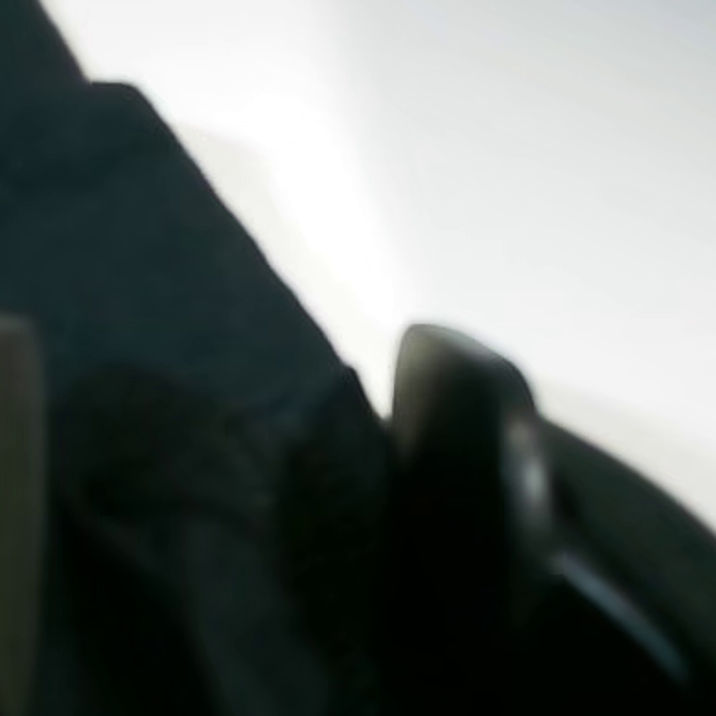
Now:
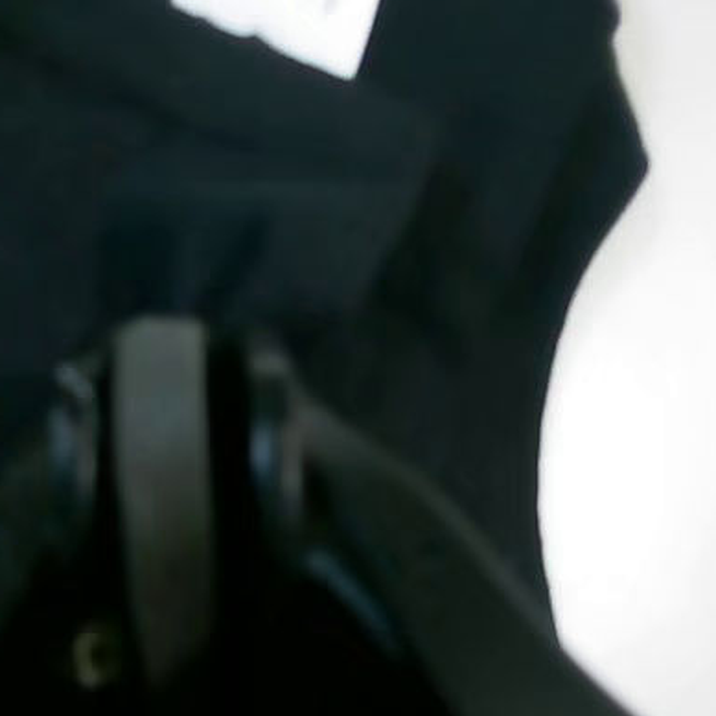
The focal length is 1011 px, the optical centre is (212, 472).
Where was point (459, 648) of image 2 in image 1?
on the gripper
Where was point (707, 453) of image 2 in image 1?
out of view
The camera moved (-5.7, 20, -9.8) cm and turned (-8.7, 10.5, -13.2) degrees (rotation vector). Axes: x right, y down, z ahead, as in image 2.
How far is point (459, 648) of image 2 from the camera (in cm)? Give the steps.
Match in image 1: it moves with the camera, so can't triangulate
Estimated depth ~ 7.2 cm
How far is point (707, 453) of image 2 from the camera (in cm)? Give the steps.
Match in image 1: out of view, so can't triangulate
Estimated depth ~ 18.6 cm
